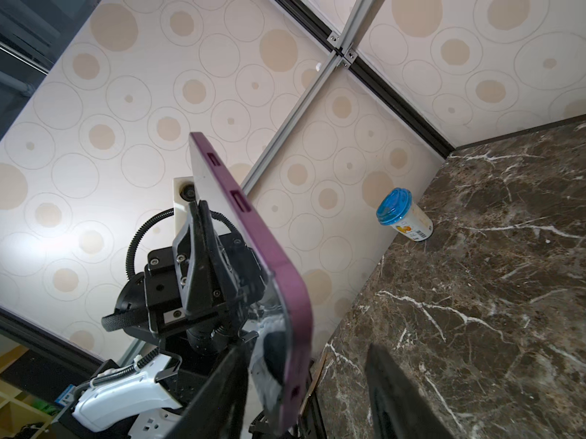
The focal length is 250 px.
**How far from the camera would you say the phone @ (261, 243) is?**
~3 inches.

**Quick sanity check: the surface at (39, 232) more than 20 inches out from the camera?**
Yes.

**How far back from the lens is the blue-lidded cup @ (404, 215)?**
~21 inches.

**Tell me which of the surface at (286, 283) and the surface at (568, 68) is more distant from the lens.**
The surface at (568, 68).

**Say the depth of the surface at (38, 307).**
~27 inches.

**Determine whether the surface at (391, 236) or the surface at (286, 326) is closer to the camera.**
The surface at (286, 326).

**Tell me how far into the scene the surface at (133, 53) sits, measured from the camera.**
~25 inches.

